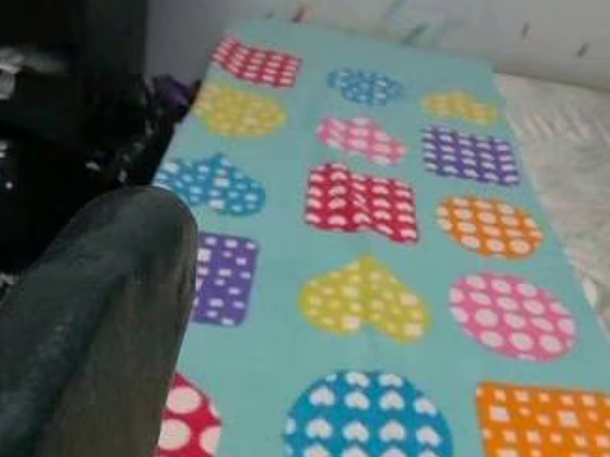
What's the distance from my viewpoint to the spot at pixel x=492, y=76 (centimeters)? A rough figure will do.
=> The camera is 135 centimeters from the spot at pixel x=492, y=76.
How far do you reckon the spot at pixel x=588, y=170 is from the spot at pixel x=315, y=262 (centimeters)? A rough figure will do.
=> Straight line: 53 centimeters.
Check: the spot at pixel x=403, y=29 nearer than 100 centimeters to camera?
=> No
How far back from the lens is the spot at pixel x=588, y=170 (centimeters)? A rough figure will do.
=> 111 centimeters, roughly.
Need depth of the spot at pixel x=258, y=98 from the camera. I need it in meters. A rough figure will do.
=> Somewhere near 1.09 meters.
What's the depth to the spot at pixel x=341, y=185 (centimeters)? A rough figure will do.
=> I'd say 94 centimeters.
